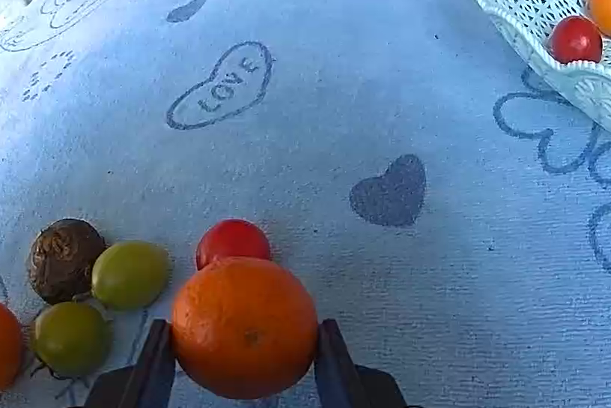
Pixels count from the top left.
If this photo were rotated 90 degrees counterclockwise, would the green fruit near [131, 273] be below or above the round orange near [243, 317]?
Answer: Below.
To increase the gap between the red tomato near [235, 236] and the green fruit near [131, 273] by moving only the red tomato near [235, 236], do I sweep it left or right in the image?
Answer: Right.
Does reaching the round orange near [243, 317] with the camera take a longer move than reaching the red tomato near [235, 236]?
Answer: No.
